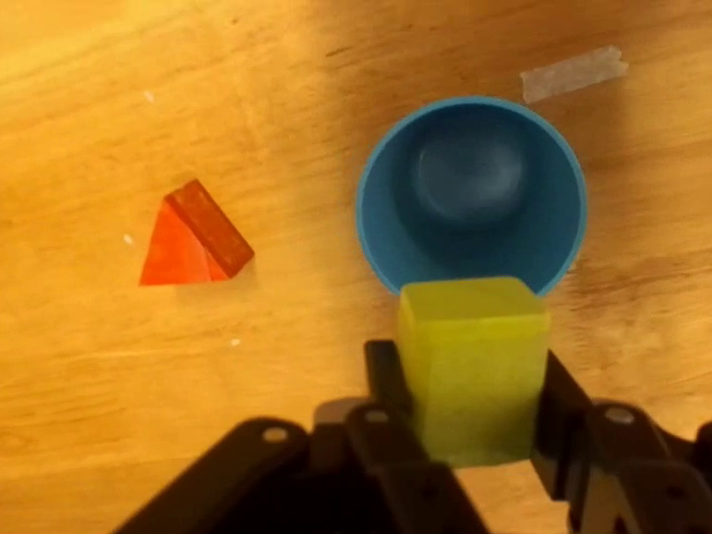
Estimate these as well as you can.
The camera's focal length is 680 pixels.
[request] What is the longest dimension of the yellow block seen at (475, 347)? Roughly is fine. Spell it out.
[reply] forty-one millimetres
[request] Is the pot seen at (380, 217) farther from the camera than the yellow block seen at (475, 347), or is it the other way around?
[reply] the pot
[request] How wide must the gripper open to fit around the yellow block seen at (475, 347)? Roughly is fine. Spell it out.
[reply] twenty-nine millimetres
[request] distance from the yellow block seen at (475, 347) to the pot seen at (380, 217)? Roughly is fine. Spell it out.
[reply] one hundred twenty millimetres
